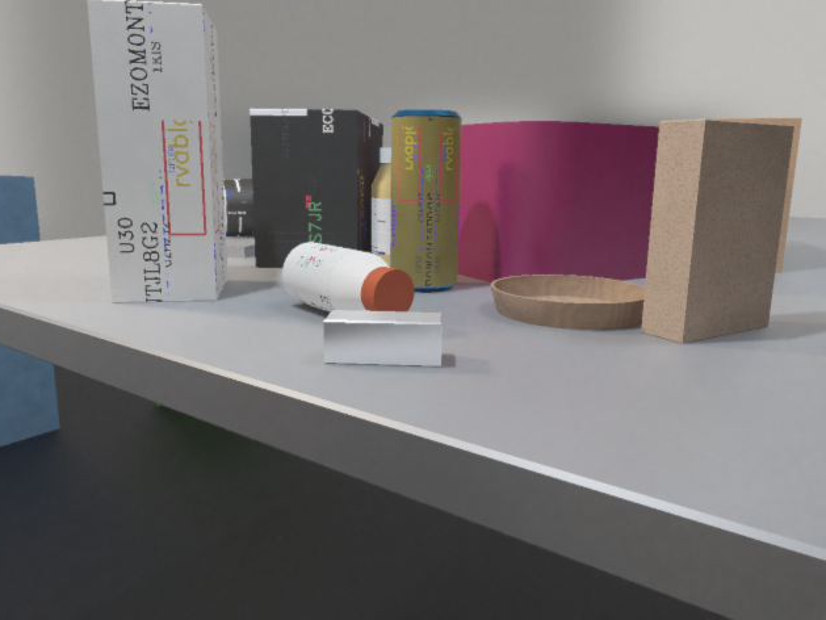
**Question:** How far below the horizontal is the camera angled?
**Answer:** 12 deg

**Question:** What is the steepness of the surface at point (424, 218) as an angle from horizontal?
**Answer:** 90 deg

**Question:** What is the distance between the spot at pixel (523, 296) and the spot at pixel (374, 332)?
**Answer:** 7.6 inches

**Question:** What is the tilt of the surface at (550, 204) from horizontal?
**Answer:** 90 deg

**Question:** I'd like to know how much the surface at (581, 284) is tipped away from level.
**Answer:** 75 deg

